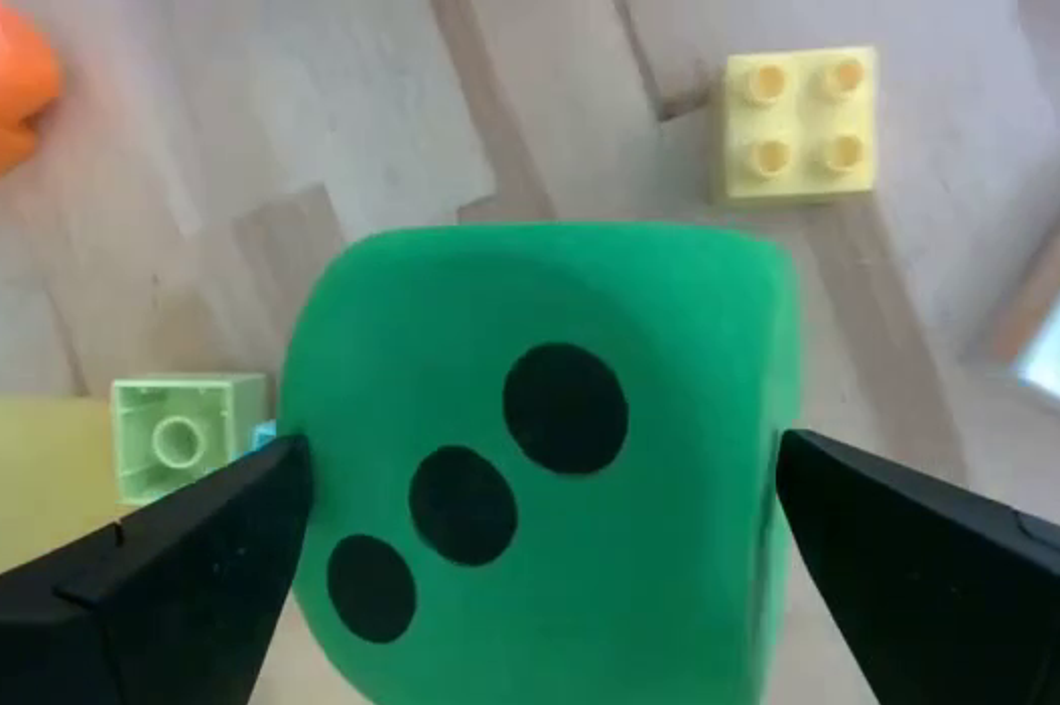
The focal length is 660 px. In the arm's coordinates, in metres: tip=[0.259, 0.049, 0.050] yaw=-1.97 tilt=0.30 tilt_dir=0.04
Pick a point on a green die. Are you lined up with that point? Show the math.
Green die: at (539, 379)
Spot straight below the gripper: (561, 472)
Error right in the image ≈ -0.003 m
Error up in the image ≈ 0.017 m
Image right, in the arm's axes = (cos(yaw), sin(yaw)) = (cos(-1.97), sin(-1.97)) = (-0.389, -0.921)
Image up, in the arm's axes = (-sin(yaw), cos(yaw)) = (0.921, -0.389)
Move = error right * image right + error up * image up = -0.003 * (-0.389, -0.921) + 0.017 * (0.921, -0.389) = (0.017, -0.004) m
New position = tip + move = (0.259, 0.049) + (0.017, -0.004) = (0.276, 0.045) m
Distance to move = sqrt(0.017^2 + (-0.004)^2) = 0.017 m
Lined up (within 0.02 m)? 0.017 < 0.02, so yes
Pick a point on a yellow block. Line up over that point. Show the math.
Yellow block: at (795, 129)
Spot straight below the gripper: (561, 472)
Error right in the image ≈ 0.048 m
Error up in the image ≈ 0.066 m
Image right, in the arm's axes = (cos(yaw), sin(yaw)) = (cos(-1.97), sin(-1.97)) = (-0.389, -0.921)
Image up, in the arm's axes = (-sin(yaw), cos(yaw)) = (0.921, -0.389)
Move = error right * image right + error up * image up = 0.048 * (-0.389, -0.921) + 0.066 * (0.921, -0.389) = (0.042, -0.070) m
New position = tip + move = (0.259, 0.049) + (0.042, -0.070) = (0.301, -0.021) m
Distance to move = sqrt(0.042^2 + (-0.070)^2) = 0.082 m
Lined up before moving (within 0.02 m)? 0.082 >= 0.02, so no
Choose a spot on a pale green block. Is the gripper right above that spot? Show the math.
Pale green block: at (186, 415)
Spot straight below the gripper: (561, 472)
Error right in the image ≈ -0.094 m
Error up in the image ≈ -0.001 m
Image right, in the arm's axes = (cos(yaw), sin(yaw)) = (cos(-1.97), sin(-1.97)) = (-0.389, -0.921)
Image up, in the arm's axes = (-sin(yaw), cos(yaw)) = (0.921, -0.389)
Move = error right * image right + error up * image up = -0.094 * (-0.389, -0.921) + (-0.001) * (0.921, -0.389) = (0.036, 0.087) m
New position = tip + move = (0.259, 0.049) + (0.036, 0.087) = (0.295, 0.136) m
Distance to move = sqrt(0.036^2 + 0.087^2) = 0.094 m
Lined up (within 0.02 m)? 0.094 >= 0.02, so no
